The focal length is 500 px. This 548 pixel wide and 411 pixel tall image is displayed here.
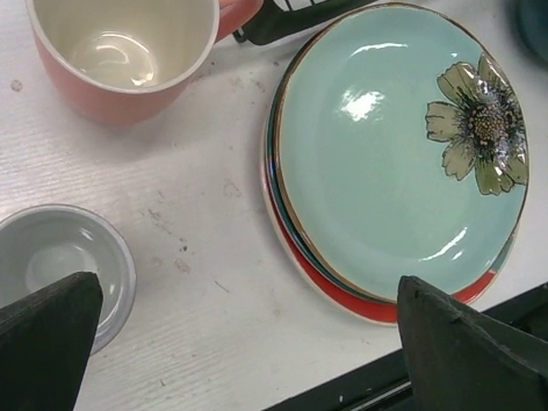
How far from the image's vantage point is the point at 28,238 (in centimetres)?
27.2

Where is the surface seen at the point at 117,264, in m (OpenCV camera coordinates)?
(-0.073, 0.027, 0.232)

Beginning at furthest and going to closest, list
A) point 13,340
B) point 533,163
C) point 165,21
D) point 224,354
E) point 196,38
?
1. point 533,163
2. point 224,354
3. point 165,21
4. point 196,38
5. point 13,340

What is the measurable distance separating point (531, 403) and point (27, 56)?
1.026 feet

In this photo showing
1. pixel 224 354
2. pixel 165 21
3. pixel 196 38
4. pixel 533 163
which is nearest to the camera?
pixel 196 38

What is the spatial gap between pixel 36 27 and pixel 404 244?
0.262 m

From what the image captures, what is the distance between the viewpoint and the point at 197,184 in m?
0.327

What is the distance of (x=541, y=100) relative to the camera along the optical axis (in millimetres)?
441

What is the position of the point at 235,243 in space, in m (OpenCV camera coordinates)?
(-0.026, 0.025, 0.333)

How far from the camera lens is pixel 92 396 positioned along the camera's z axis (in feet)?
0.960

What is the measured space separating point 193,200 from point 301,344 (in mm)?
123

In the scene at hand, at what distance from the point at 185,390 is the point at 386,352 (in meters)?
0.149

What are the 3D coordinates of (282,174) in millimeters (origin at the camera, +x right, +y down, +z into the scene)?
(5, -18, 305)

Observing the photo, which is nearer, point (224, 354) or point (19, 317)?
point (19, 317)

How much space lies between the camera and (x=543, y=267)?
16.82 inches

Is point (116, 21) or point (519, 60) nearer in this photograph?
point (116, 21)

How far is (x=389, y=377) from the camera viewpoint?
36.9cm

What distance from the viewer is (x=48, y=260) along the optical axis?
11.36 inches

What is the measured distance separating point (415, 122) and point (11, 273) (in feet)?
0.906

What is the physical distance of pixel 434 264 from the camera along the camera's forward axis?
14.11 inches

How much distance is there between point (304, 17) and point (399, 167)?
0.121 metres

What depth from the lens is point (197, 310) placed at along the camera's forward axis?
0.320m
